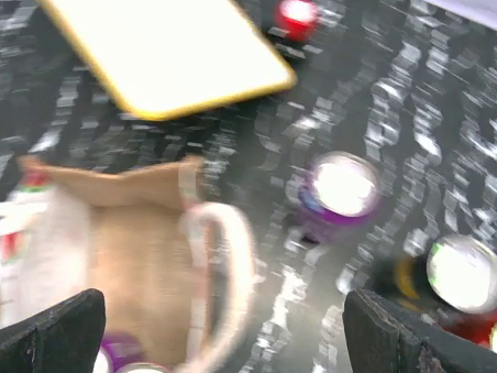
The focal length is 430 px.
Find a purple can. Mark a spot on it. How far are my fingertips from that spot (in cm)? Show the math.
Where the fingertips would meet: at (224, 296), depth ≈ 14.9 cm
Purple can: at (339, 194), depth ≈ 36.4 cm
Ahead = object depth − fingertip depth = 36.4 − 14.9 = 21.5 cm
Right of the fingertips ≈ 8.5 cm
Down from the fingertips ≈ -6.1 cm
Straight-line distance = √(ahead² + right² + down²) = √(21.5² + 8.5² + (-6.1)²) = 23.9 cm
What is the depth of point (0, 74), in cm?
49.8
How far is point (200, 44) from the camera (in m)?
0.423
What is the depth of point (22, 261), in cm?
33.5
